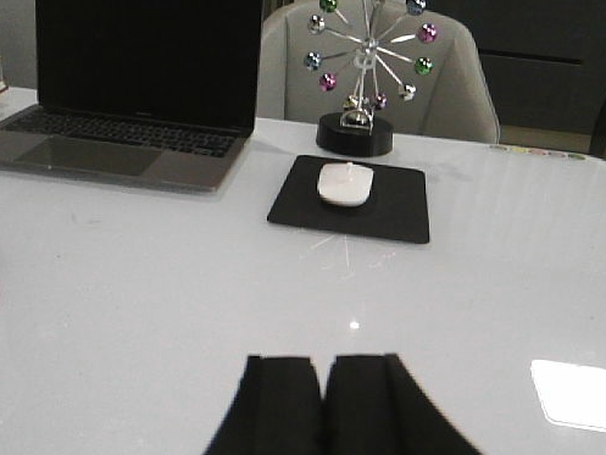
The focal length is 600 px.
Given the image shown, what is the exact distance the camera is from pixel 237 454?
0.271ft

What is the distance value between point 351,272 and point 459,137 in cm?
51.5

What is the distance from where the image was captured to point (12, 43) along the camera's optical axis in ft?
3.871

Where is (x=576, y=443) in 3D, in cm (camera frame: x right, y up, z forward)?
(16.8, -13.3, 36.7)

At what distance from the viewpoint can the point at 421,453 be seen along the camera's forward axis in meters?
0.082

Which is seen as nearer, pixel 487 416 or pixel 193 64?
pixel 487 416

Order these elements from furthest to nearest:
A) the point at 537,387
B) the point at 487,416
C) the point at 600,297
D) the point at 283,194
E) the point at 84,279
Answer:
the point at 283,194 → the point at 600,297 → the point at 84,279 → the point at 537,387 → the point at 487,416

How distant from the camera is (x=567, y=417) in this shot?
1.268 feet

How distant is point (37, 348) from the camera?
0.404 meters

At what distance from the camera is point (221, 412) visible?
365 mm

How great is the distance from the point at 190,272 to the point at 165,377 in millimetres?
129

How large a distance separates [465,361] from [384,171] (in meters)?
0.361

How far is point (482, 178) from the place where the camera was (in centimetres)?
76.0

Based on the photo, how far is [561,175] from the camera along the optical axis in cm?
80.0

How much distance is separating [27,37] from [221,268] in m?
0.907

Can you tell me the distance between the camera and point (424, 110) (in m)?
1.022

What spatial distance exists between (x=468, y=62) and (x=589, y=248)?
47.4 centimetres

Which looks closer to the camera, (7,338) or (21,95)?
(7,338)

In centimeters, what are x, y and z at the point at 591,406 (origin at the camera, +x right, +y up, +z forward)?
(19.2, -11.9, 39.8)

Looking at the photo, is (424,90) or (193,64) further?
(424,90)

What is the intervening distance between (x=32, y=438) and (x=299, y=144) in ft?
1.810

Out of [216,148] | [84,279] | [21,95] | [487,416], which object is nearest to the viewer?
[487,416]

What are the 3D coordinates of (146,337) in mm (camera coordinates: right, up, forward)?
(-110, -77, 423)
